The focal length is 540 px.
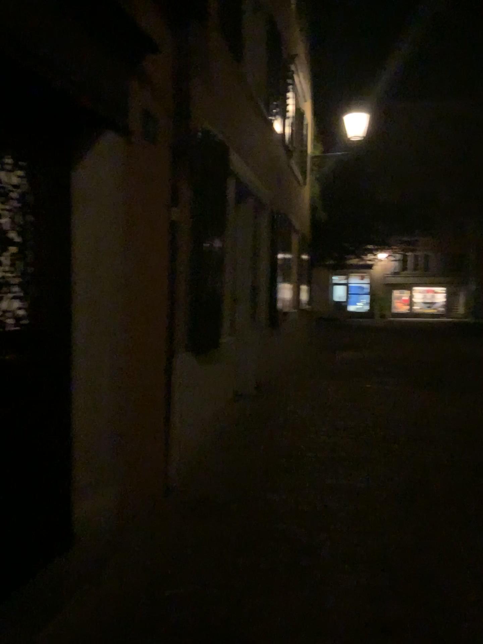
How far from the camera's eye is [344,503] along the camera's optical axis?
3277 millimetres

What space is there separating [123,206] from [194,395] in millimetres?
1565

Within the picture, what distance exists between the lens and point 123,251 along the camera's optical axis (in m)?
2.64

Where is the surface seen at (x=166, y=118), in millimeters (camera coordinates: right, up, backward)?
(-424, 1120, -3059)

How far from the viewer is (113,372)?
2635 mm

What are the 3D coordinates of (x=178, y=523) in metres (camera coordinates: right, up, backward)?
(-0.34, -1.14, -2.94)

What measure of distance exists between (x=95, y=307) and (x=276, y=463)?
2017 millimetres

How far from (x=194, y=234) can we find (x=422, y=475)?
2.30m

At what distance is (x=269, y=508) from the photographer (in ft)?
10.4

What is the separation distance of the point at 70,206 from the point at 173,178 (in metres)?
0.85

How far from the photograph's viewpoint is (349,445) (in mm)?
4383

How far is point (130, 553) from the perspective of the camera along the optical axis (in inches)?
102

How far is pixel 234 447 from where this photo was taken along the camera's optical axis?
4.25 metres

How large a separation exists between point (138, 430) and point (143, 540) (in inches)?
21.6

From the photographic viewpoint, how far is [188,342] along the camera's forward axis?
3496 millimetres

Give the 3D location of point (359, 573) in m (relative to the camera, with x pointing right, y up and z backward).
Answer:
(0.56, -1.21, -2.51)

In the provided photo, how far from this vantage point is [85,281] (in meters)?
2.57
